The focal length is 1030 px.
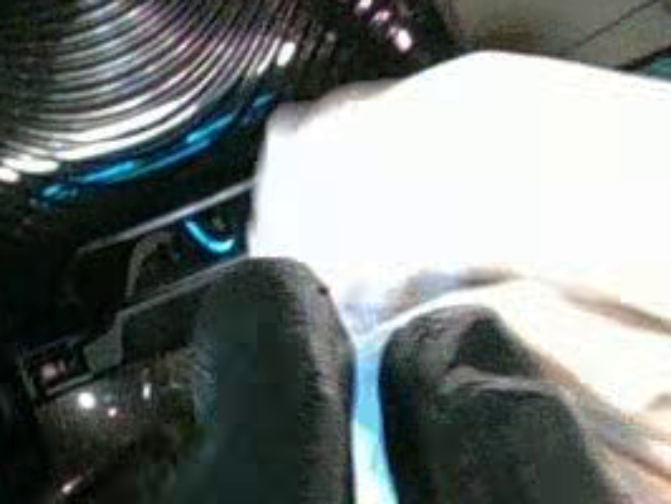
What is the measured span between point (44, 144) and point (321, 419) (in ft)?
2.411

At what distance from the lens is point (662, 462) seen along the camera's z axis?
0.104 m

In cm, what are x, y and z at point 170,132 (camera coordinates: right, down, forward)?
(-12.4, -9.0, 76.9)

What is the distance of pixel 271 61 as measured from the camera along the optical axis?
76.5 centimetres

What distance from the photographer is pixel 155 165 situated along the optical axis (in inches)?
30.38

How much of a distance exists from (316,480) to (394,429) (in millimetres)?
21

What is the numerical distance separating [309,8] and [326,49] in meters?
0.032

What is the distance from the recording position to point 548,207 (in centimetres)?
11.1

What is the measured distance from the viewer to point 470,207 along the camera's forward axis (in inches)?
4.41

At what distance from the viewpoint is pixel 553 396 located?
0.250ft

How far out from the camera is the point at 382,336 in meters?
0.097

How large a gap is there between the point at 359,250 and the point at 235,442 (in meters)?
0.047

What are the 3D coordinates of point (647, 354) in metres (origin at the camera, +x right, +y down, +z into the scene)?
(0.032, 0.010, 0.105)

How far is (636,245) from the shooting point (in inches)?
4.31

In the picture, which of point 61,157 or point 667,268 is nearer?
point 667,268

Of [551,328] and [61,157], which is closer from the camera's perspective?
[551,328]

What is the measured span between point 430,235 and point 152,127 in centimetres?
67.7

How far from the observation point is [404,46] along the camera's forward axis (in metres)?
0.767

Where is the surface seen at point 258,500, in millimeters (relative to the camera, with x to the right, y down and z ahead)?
(-5, 16, 65)

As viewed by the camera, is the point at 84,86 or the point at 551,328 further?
the point at 84,86

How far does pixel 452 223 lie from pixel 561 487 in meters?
0.049
